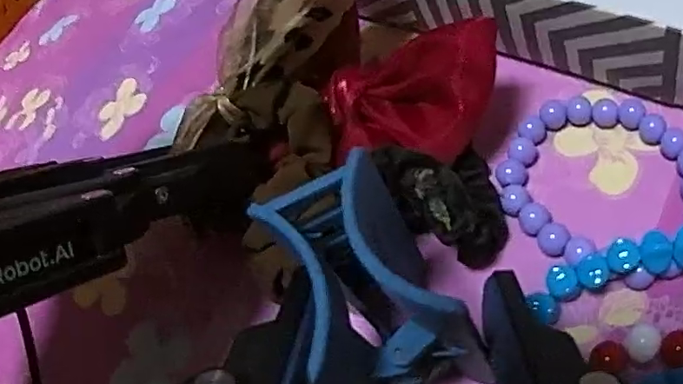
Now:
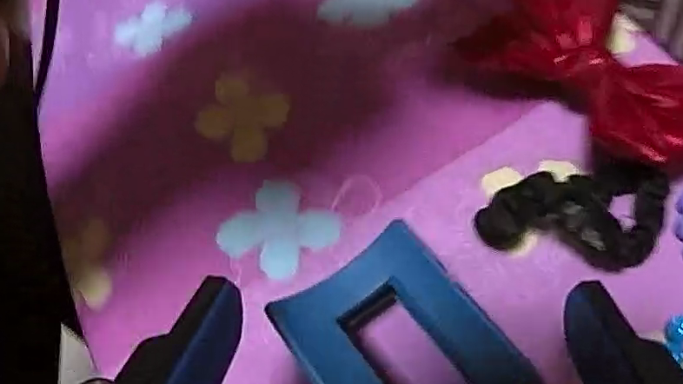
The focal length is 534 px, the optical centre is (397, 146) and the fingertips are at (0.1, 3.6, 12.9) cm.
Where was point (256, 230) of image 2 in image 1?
[136, 372]
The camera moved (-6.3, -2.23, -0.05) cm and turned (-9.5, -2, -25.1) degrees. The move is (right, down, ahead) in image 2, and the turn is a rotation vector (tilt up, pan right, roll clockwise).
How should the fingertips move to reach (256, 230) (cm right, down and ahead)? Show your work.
Match in image 1: (136, 372)
Lens distortion: too large to triangulate
Depth ≈ 18.3 cm
Right of the camera ≈ -5.0 cm
Down from the camera ≈ 3.0 cm
Offset = (right, down, depth) − fingertips = (-5.0, 3.0, 18.3) − (0.1, 3.6, 12.9) = (-5.1, -0.6, 5.4) cm
Between the fingers? no
